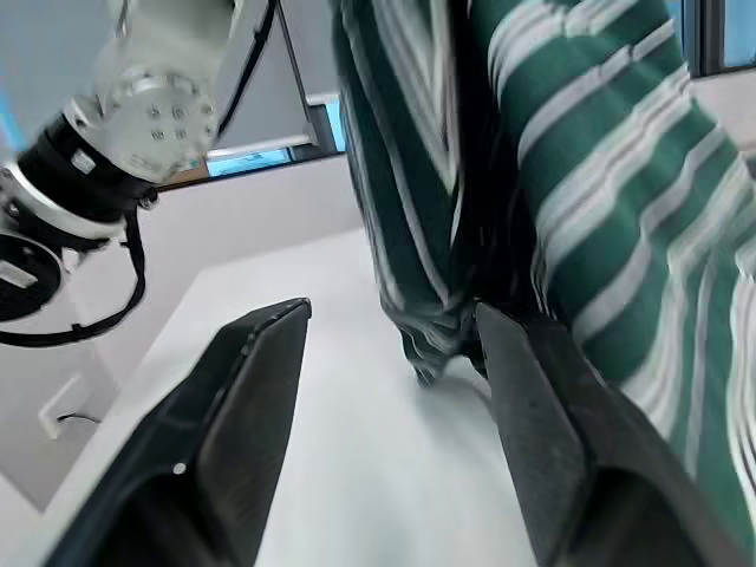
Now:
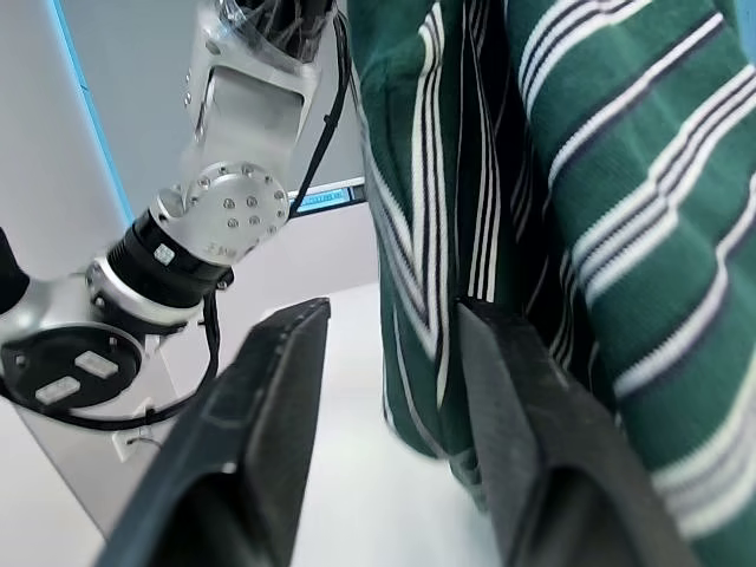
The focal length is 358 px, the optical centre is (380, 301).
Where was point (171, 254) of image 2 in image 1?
[91, 163]
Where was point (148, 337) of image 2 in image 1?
[66, 250]
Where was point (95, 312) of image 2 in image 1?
[8, 219]
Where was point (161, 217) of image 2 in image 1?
[78, 123]
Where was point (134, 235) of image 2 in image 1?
[47, 140]
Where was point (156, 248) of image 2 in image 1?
[74, 155]
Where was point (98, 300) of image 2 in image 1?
[11, 207]
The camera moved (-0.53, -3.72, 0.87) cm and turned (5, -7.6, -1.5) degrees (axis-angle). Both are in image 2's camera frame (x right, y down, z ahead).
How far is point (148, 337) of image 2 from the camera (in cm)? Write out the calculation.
Match in image 1: (66, 250)
Lens distortion: small
Corrected for the turn = (66, 250) rotated by (-5, 7.6, 1.5) degrees = (145, 278)
Disparity in y = 278 - 337 = -59 px
Pixels from centre = 278 - 301 = -23 px
Depth = (focal length * move down - pixels from centre * move ahead) / disparity = (358 * (-3.72) - (-23) * 0.87) / (-59) = (-1331.76 - (-20.01)) / (-59) = -1311.75 / (-59) = 22.2 cm
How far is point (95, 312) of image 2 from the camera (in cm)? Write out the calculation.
Match in image 1: (8, 219)
Lens distortion: small
Corrected for the turn = (8, 219) rotated by (-5, 7.6, 1.5) degrees = (101, 251)
Disparity in y = 251 - 312 = -61 px
Pixels from centre = 251 - 301 = -50 px
Depth = (focal length * move down - pixels from centre * move ahead) / disparity = (358 * (-3.72) - (-50) * 0.87) / (-61) = (-1331.76 - (-43.5)) / (-61) = -1288.26 / (-61) = 21.1 cm
